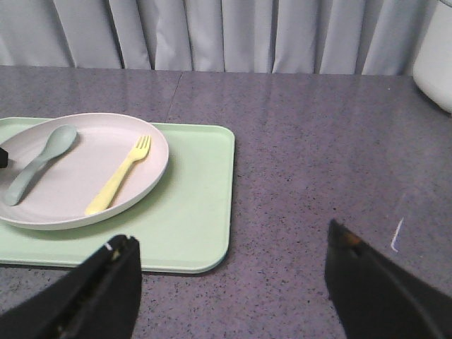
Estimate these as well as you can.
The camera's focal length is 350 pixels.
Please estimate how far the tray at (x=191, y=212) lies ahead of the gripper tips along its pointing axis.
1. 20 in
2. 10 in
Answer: 2. 10 in
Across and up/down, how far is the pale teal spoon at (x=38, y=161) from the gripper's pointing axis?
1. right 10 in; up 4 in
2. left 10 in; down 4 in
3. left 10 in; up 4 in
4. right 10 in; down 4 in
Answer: 2. left 10 in; down 4 in
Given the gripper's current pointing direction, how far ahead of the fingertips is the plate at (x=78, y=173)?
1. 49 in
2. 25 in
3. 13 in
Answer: 3. 13 in
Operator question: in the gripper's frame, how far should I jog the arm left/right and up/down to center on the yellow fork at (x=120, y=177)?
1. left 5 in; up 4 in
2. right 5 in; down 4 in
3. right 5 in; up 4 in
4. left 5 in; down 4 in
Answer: 4. left 5 in; down 4 in
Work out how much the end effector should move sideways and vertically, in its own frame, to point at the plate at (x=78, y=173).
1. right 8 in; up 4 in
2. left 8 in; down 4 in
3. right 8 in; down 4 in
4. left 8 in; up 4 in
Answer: 2. left 8 in; down 4 in
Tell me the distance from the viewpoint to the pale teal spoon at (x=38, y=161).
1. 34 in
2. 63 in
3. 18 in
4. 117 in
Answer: 3. 18 in
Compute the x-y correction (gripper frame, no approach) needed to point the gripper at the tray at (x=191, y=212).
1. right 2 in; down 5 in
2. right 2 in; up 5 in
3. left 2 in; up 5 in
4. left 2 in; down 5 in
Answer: 4. left 2 in; down 5 in
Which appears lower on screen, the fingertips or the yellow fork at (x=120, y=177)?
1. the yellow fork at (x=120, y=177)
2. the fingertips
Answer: 2. the fingertips
